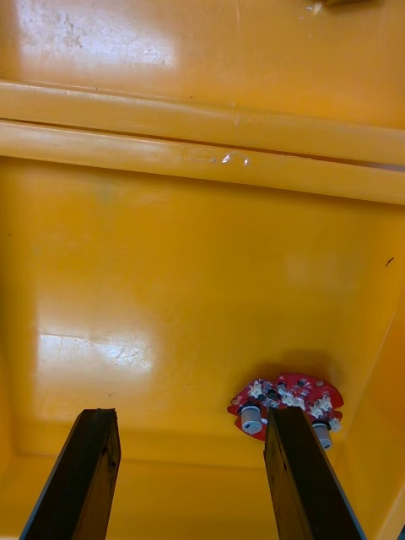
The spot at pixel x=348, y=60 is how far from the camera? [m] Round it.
It's about 0.19 metres away.

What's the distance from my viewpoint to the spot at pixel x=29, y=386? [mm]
The depth is 276 millimetres.

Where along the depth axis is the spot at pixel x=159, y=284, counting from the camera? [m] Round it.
0.24 metres or so.

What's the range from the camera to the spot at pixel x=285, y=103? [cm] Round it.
20 centimetres from the camera.

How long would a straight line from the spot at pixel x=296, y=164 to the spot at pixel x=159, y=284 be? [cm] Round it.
Just about 13 centimetres.

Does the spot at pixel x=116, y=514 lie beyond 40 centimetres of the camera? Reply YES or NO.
NO

